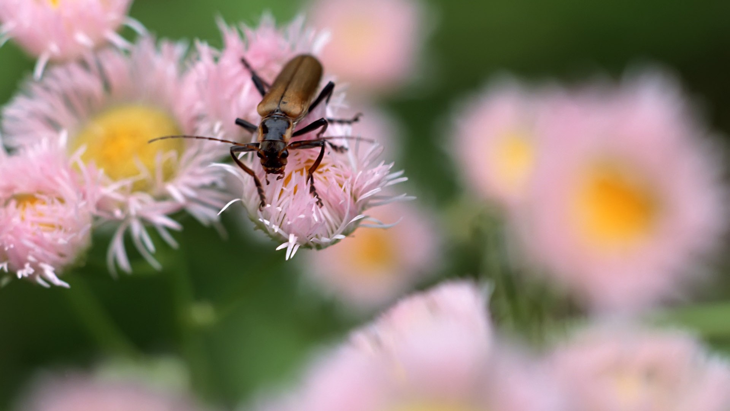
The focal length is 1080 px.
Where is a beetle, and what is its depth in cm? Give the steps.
Location: (284, 120)
Endpoints: (259, 207), (319, 61)
Span in the image = sqrt((319 - 259)^2 + (207 - 61)^2) = 158 px
Real span: about 1.2 cm
Distance = focal length * real span / span in the image = 1080 * 1.2 / 158 = 8.2 cm
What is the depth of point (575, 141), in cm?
11.7
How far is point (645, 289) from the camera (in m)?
0.12
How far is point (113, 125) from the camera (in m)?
0.09
